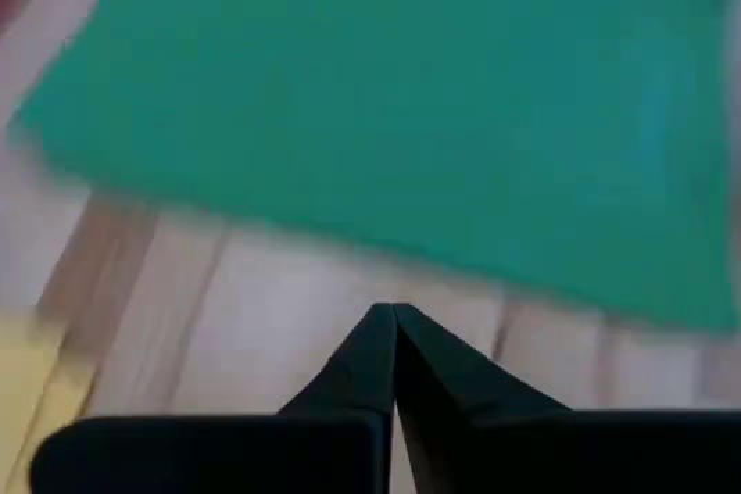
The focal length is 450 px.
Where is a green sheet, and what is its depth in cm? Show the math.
Pixel: (482, 132)
Edges: (50, 162), (727, 162)
Span in the image = 727 - 50 = 677 px
True span ~ 34.1 cm
Depth = focal length * true span / span in the image = 450 * 34.1 / 677 = 22.7 cm
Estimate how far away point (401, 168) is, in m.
0.218
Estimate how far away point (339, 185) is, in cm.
21.2
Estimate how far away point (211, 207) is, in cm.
20.1
